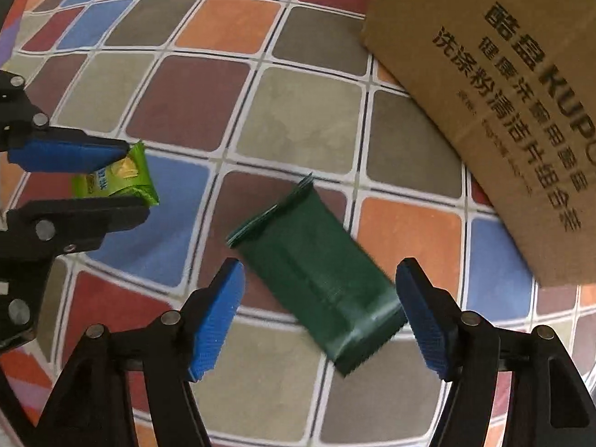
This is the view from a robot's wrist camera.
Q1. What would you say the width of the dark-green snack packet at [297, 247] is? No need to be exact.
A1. approximately 5 centimeters

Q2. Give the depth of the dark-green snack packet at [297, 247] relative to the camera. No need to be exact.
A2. approximately 13 centimeters

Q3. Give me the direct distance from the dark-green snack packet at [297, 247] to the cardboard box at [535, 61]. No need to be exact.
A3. approximately 14 centimeters

